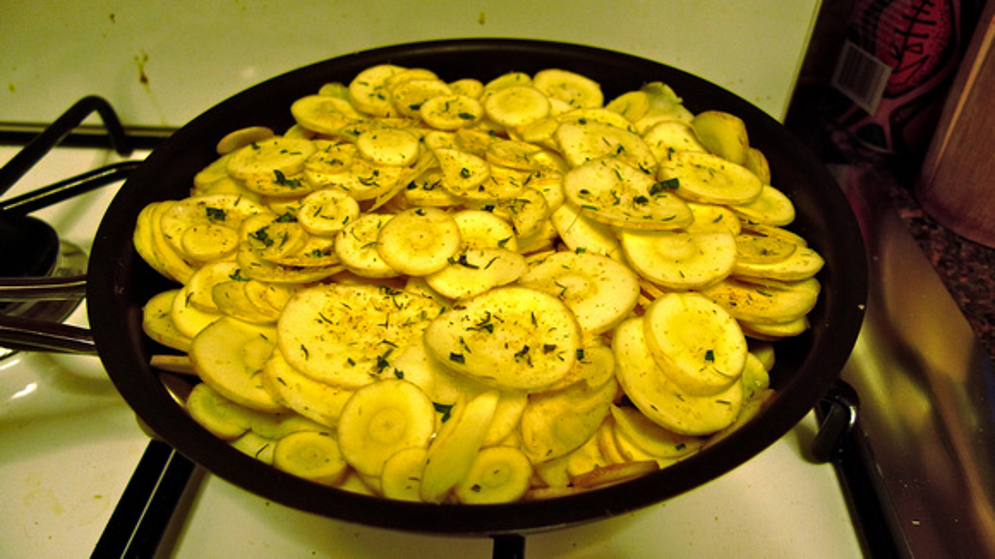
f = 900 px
- object length the round vegetable slice at 350,330: 57 mm
- the sliced yellow squash at 508,338 longest dimension: 52 mm
- the round vegetable slice at 350,330 distance from lens: 320 mm
- viewer distance to the sliced yellow squash at 508,338: 305 mm
